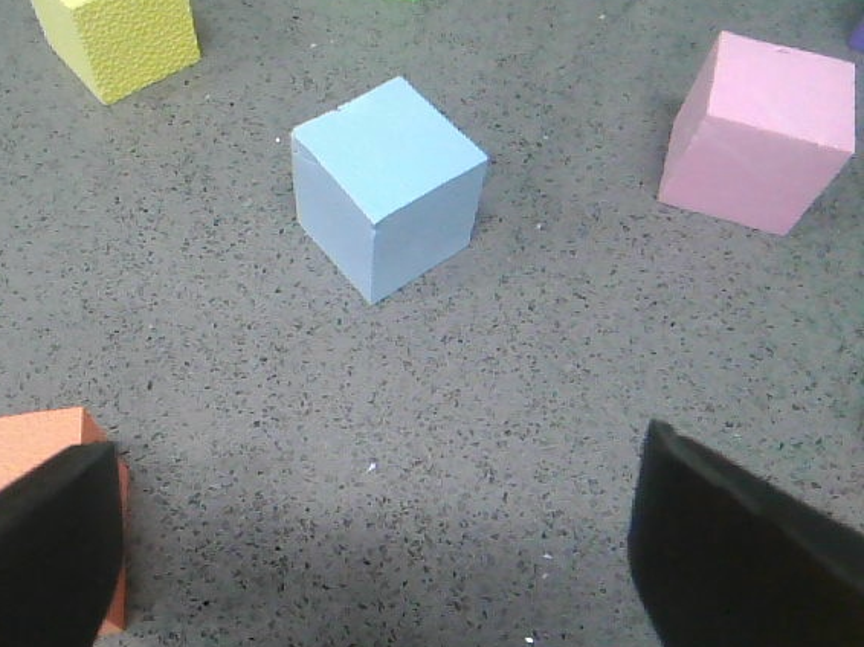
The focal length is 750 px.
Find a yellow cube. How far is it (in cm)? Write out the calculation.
Position in the image: (122, 34)
Endpoints: (49, 42), (196, 42)
Apparent span = 196 - 49 = 147 px
True span ~ 7.7 cm
Depth = focal length * true span / apparent span = 750 * 7.7 / 147 = 39.3 cm
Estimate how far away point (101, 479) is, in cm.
9.4
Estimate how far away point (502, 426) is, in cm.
31.0
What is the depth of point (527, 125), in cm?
40.2
